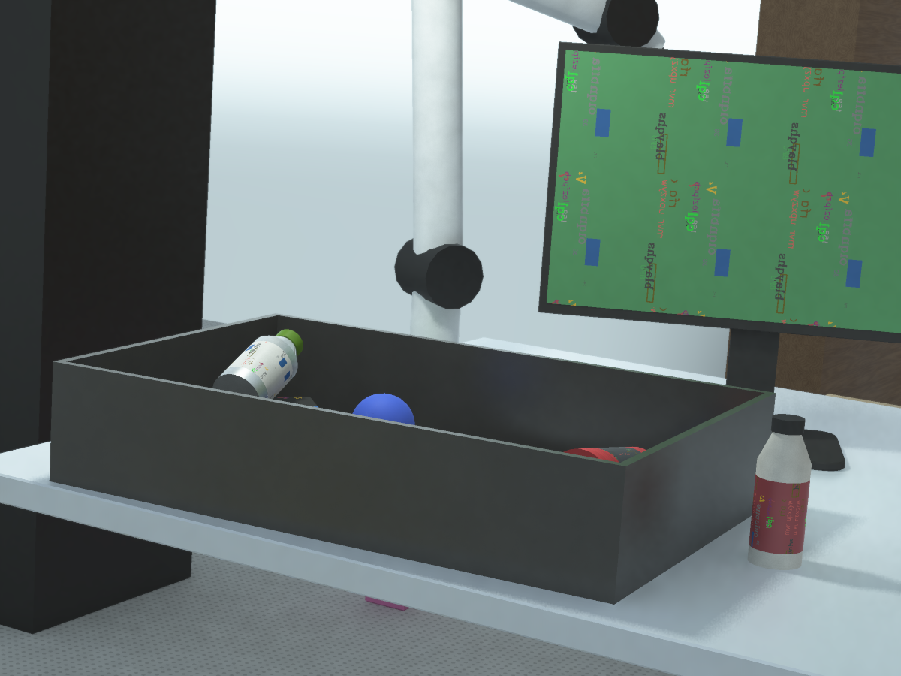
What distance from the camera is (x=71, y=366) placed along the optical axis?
1.860 metres

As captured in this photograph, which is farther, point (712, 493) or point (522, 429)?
point (522, 429)

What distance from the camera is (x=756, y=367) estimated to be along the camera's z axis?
2230 mm

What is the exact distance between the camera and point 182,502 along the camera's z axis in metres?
1.819

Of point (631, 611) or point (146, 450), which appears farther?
point (146, 450)

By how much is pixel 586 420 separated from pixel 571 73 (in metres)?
0.412

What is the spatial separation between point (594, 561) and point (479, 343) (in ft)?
3.853

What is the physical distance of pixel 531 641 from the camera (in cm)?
417.5

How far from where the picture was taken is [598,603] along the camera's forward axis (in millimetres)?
1625

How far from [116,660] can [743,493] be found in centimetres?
226.4

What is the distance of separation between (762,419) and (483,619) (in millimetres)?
436

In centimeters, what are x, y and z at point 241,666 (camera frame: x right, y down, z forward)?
(-42.4, 66.5, 390.7)

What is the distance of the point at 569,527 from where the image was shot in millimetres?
1635

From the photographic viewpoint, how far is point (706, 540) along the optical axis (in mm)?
1824

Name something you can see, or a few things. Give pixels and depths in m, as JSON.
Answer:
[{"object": "monitor", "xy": [727, 200], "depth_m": 2.192}]

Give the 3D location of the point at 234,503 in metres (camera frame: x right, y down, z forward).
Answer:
(-0.201, 0.154, 1.792)

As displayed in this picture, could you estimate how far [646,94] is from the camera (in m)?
2.182

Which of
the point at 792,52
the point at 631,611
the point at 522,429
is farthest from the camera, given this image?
the point at 792,52
